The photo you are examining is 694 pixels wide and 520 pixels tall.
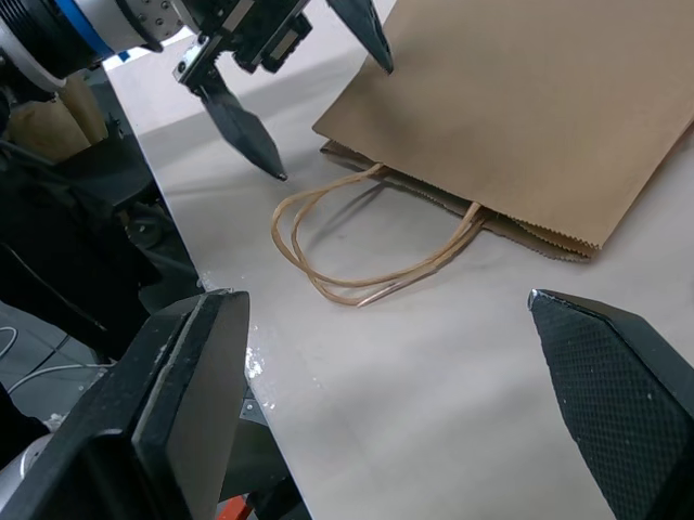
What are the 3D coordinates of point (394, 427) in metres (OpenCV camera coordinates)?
(0.021, 0.068, 0.177)

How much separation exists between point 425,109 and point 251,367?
0.172 m

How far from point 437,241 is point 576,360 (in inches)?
6.05

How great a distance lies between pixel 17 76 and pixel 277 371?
9.20 inches

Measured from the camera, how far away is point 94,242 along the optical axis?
0.883m

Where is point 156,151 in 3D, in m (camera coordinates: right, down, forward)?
(-0.161, -0.096, 0.368)

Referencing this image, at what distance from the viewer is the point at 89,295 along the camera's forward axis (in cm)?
88.8

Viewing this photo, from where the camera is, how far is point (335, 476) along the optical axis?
0.170 metres

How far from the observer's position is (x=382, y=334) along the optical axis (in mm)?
207

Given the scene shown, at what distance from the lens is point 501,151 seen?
216 millimetres

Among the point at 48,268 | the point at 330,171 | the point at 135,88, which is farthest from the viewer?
the point at 48,268

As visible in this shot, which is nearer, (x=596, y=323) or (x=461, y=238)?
(x=596, y=323)

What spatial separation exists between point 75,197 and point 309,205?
80.8cm

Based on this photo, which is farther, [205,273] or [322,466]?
[205,273]

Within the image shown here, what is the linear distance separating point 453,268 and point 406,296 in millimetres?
29

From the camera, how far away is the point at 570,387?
3.37 inches

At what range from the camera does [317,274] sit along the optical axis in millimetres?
237

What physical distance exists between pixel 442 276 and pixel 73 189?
0.915 metres

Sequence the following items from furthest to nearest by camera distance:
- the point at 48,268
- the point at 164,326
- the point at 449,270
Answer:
the point at 48,268 > the point at 449,270 > the point at 164,326

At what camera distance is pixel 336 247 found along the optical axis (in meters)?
0.248

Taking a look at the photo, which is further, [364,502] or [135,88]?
[135,88]

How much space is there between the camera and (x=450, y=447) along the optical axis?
0.544ft

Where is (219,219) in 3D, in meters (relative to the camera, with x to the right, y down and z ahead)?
(-0.083, -0.029, 0.289)
